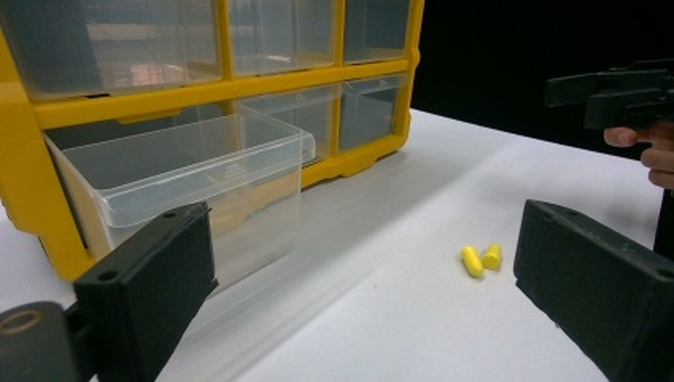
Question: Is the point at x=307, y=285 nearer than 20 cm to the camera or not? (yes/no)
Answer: no

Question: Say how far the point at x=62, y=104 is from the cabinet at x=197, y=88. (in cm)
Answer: around 7.7 cm

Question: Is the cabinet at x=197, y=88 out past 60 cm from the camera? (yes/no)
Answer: no

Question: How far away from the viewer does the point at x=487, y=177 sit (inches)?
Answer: around 16.7 in

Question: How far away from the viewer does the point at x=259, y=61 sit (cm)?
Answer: around 27.8 cm

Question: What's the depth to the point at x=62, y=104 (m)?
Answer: around 0.187 m

